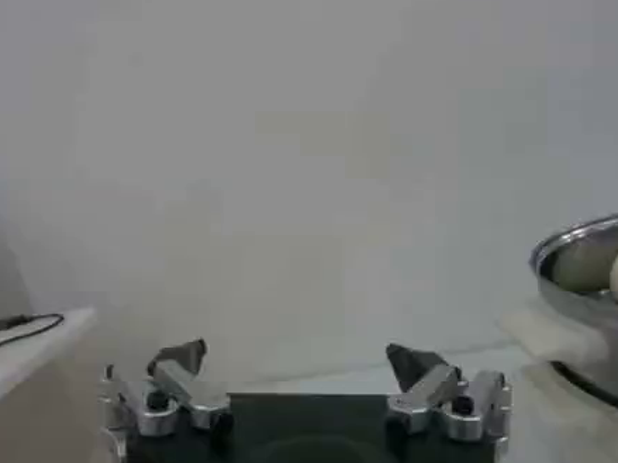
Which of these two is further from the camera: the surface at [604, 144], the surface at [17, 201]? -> surface at [17, 201]
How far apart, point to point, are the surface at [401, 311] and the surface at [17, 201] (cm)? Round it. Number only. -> 66
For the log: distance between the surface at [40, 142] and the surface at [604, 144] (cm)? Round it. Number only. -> 83
